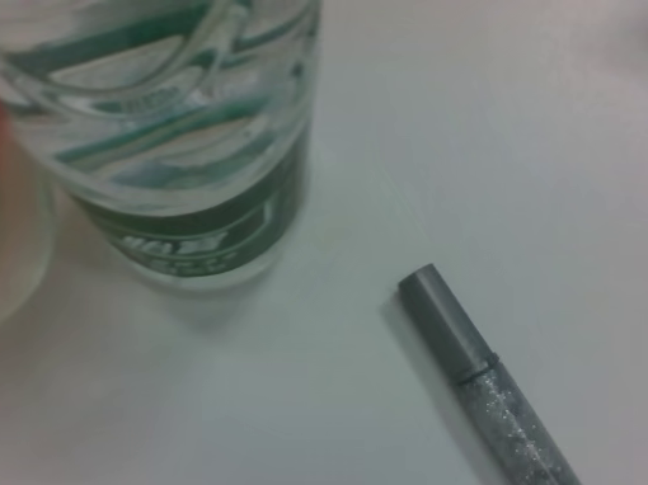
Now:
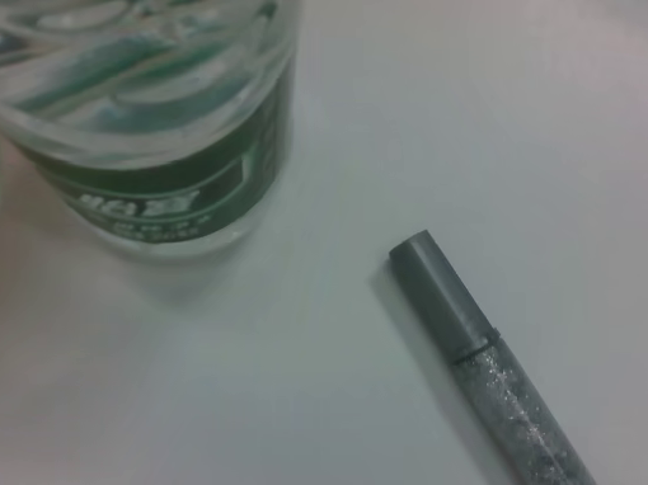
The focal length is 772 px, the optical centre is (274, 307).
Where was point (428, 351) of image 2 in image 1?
[434, 374]
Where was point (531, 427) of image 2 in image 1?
[528, 443]
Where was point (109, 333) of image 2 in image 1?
[145, 357]
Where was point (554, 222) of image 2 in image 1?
[549, 257]
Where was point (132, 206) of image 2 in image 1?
[168, 246]
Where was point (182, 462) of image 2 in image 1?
[209, 475]
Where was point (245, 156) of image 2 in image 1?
[267, 203]
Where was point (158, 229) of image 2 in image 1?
[189, 264]
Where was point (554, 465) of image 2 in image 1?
[550, 479]
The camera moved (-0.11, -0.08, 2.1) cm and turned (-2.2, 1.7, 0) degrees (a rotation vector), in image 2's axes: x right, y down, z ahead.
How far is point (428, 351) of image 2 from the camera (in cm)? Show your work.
Match in image 1: (434, 374)
Lens distortion: small
With the camera's turn undone = (434, 374) rotated by (2.2, -1.7, 0) degrees = (410, 344)
Shift in x = 410 − 428 = -18 px
Pixels from centre = 410 − 274 = 136 px
Depth = (focal length × move right − pixels from centre × move ahead) / shift = (772 × (-0.11) − 136 × 2.1) / (-18) = (-84.92 − 285.6) / (-18) = -370.52 / (-18) = 20.6 cm
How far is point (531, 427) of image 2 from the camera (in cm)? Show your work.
Match in image 1: (528, 443)
Lens distortion: small
With the camera's turn undone = (528, 443) rotated by (2.2, -1.7, 0) degrees = (501, 412)
Shift in x = 501 − 531 = -30 px
Pixels from centre = 501 − 274 = 227 px
Depth = (focal length × move right − pixels from centre × move ahead) / shift = (772 × (-0.11) − 227 × 2.1) / (-30) = (-84.92 − 476.7) / (-30) = -561.62 / (-30) = 18.7 cm
